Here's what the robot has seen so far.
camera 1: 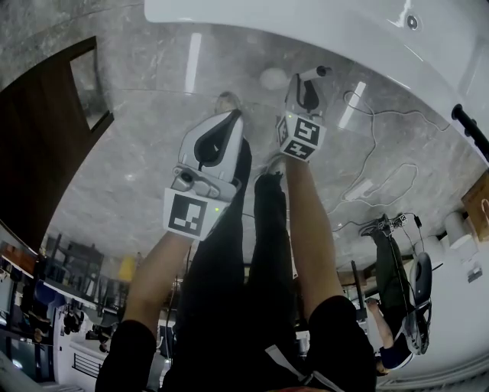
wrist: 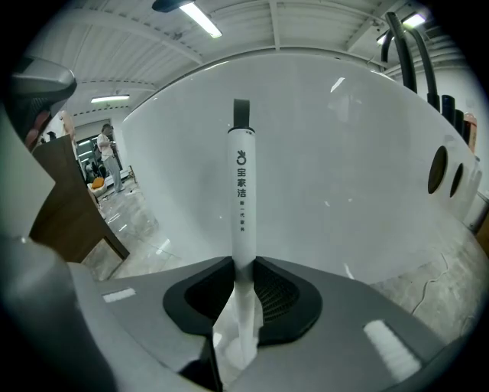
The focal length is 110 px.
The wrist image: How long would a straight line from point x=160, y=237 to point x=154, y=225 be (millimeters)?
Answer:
181 mm.
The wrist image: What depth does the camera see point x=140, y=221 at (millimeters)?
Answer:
777 mm.
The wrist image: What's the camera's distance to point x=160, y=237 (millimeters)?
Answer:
608 mm.
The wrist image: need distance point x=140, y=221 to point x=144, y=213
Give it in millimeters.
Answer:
130 mm.
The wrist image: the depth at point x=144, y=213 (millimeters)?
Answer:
882 mm.
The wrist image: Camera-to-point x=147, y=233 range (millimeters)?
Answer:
644 mm.
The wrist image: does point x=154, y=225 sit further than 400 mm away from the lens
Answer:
Yes.
